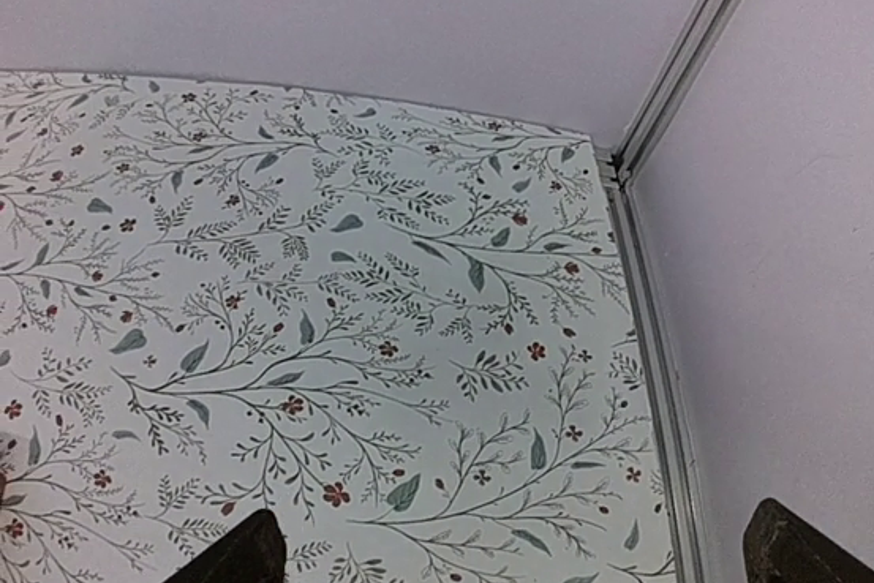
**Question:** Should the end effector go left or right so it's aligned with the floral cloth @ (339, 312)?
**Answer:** left

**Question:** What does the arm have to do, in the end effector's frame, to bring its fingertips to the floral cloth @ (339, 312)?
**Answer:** 5.5 inches to the left; 5.1 inches down; 12.4 inches forward

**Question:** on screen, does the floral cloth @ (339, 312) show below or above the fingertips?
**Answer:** above

